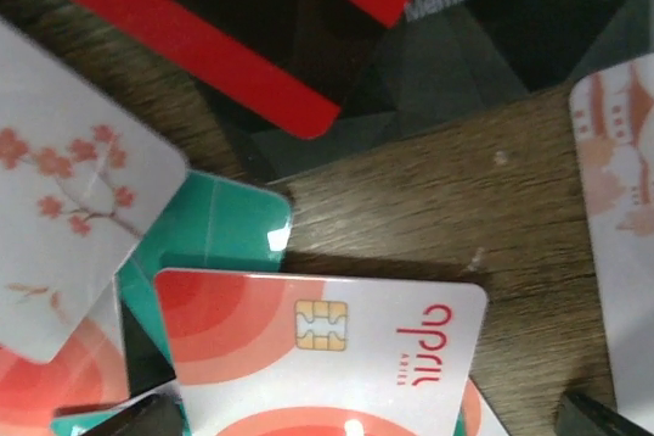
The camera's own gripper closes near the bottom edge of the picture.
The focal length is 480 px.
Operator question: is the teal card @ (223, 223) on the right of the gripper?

no

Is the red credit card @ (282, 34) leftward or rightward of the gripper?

left

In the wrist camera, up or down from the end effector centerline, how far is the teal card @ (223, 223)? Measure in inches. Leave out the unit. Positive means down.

-1.8

